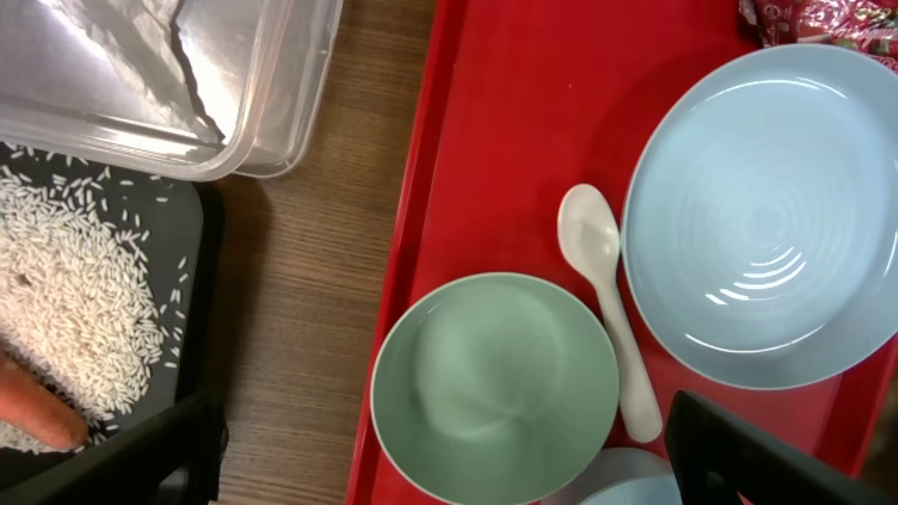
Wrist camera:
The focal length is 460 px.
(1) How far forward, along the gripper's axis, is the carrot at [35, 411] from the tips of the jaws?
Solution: Around 10.0 centimeters forward.
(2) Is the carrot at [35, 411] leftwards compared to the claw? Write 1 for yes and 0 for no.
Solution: 1
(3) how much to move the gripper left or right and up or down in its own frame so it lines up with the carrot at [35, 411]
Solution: It's 21.1 centimeters left and 10.2 centimeters down.
